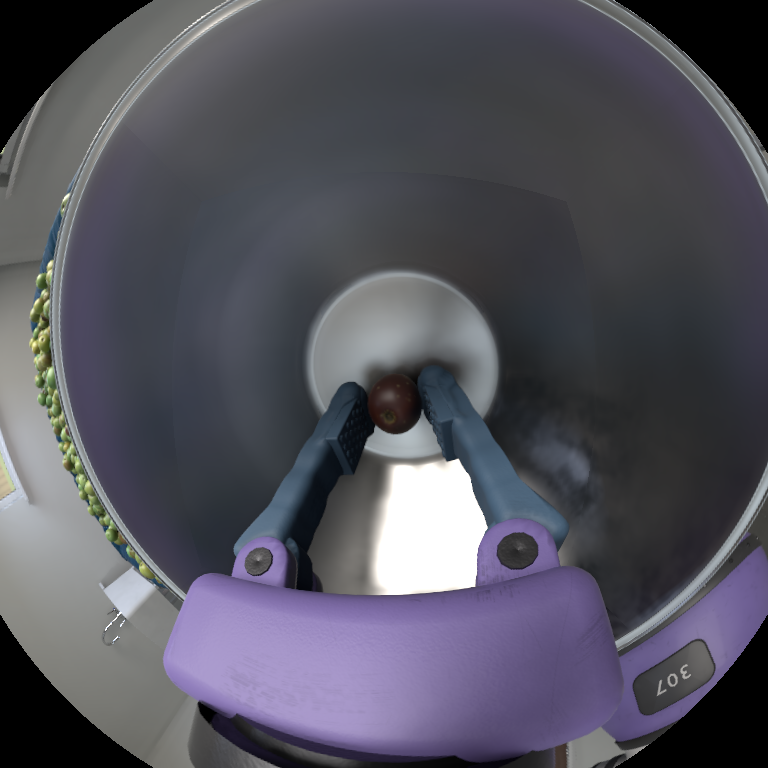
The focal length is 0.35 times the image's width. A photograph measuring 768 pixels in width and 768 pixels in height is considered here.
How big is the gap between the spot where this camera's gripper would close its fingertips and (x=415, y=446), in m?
0.042

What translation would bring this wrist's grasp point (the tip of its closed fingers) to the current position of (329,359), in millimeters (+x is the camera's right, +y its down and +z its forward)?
(-38, -22, 21)

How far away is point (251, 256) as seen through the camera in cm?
11.1

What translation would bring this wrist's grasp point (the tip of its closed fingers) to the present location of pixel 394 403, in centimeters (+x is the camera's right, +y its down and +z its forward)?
(-0.1, 0.0, -2.1)

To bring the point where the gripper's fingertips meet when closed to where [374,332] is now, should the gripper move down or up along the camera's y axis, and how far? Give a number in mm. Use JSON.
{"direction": "up", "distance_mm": 36}

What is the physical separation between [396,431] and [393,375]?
0.026 meters

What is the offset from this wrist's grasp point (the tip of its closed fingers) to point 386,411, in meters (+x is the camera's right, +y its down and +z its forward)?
(-0.005, 0.004, -0.019)

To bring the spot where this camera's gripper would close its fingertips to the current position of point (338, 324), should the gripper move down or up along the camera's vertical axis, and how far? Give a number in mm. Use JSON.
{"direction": "up", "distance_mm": 42}

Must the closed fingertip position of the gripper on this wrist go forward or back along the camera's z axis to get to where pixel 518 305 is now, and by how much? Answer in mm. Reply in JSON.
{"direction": "back", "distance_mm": 20}

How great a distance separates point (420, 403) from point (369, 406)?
0.023 m

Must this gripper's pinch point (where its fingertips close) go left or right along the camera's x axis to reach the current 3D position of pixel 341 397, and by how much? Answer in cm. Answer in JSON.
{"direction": "left", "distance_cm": 2.6}

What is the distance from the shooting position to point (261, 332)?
138 mm

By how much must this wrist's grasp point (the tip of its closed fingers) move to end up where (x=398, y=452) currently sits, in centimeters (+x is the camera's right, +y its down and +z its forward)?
(0.3, 3.5, 3.0)

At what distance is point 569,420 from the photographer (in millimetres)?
109

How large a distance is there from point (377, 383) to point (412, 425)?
0.082 ft

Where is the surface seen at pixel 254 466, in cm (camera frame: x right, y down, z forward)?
(-7.7, 4.9, 14.4)

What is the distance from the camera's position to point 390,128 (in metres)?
0.067

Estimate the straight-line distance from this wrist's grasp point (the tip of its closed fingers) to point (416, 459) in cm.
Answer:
5.0

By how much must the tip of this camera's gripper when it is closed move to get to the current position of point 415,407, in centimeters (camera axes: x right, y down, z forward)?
(0.8, 0.2, -1.7)

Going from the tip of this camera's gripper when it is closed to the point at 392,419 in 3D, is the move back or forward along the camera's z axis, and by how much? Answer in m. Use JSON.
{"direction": "back", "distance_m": 0.018}
